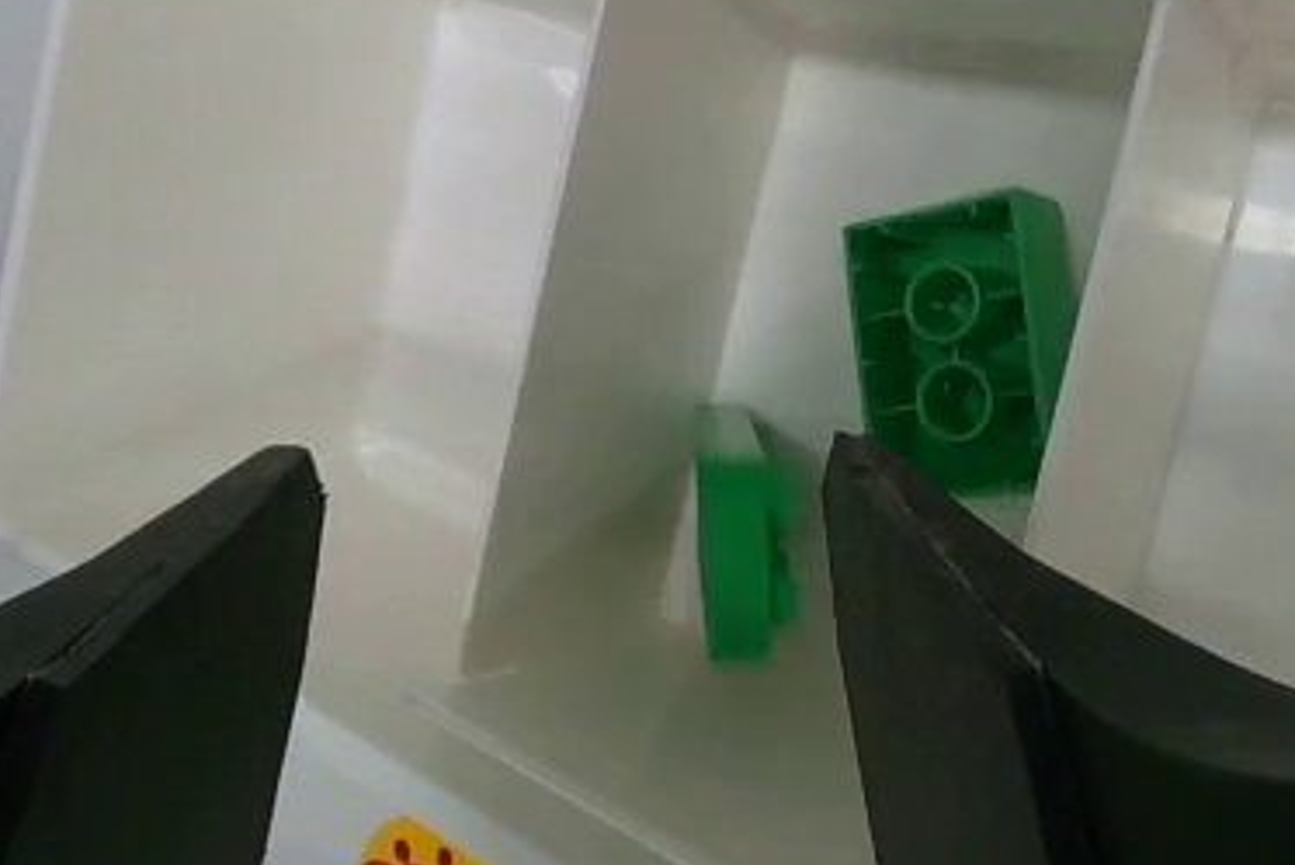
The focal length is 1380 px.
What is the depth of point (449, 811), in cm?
18.8
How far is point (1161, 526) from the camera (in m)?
0.22
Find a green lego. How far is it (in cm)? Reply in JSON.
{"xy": [963, 286], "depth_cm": 21.9}
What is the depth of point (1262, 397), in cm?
21.3
